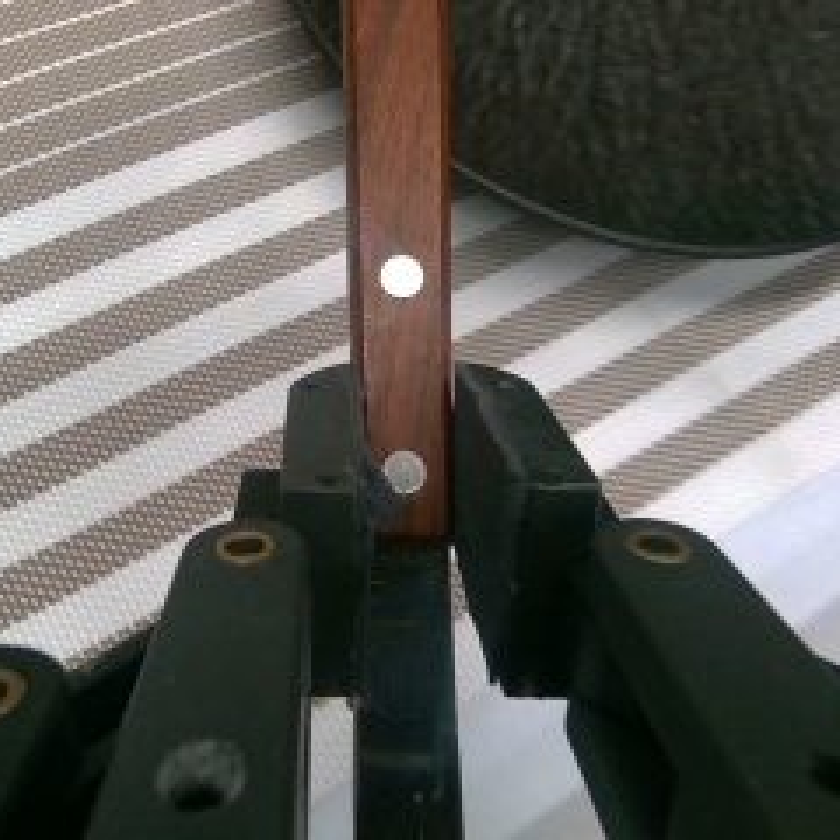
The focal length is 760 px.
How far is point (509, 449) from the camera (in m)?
0.081
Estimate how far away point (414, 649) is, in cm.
9.2
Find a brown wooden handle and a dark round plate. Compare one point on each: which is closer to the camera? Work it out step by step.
Brown wooden handle: at (397, 82), depth ~ 9.9 cm
Dark round plate: at (701, 127), depth ~ 20.3 cm
Depths: 9.9 < 20.3
Closer to the camera: brown wooden handle
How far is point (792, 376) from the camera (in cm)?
19.2
